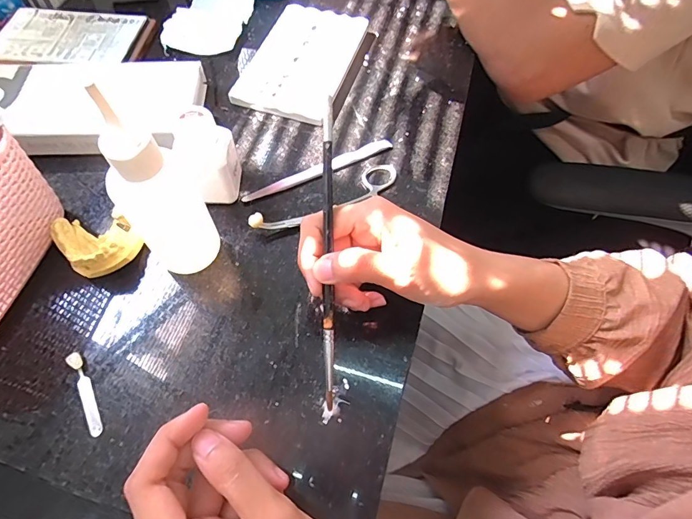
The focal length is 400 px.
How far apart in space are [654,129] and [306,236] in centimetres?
56.8

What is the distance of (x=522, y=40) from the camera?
396 millimetres

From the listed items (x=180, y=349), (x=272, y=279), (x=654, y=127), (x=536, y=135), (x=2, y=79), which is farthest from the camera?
(x=536, y=135)

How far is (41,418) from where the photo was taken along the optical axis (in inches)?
9.60

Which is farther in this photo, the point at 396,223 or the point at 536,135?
the point at 536,135

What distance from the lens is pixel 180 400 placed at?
25.2 centimetres

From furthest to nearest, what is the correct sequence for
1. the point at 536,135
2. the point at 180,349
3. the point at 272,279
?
1. the point at 536,135
2. the point at 272,279
3. the point at 180,349

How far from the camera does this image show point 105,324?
273mm

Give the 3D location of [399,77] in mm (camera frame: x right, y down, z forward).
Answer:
(54, -186, 412)

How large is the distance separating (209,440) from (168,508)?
0.112 ft

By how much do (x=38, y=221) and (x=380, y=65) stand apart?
34.3cm

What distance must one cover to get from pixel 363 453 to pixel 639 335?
210mm

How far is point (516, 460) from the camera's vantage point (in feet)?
1.363

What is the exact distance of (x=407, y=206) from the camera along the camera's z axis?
33.2 centimetres

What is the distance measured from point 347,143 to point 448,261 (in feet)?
0.568

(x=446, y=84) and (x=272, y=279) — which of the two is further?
(x=446, y=84)

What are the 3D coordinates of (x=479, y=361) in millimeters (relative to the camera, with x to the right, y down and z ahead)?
(153, 117, 465)

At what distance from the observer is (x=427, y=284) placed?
0.777 feet

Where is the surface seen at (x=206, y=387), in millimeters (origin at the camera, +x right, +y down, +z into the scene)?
(-91, 84, 256)

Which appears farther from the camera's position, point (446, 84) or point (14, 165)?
point (446, 84)

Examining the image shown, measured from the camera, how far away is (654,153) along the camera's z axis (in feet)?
2.092

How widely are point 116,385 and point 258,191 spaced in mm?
175

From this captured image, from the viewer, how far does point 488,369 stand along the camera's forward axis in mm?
461
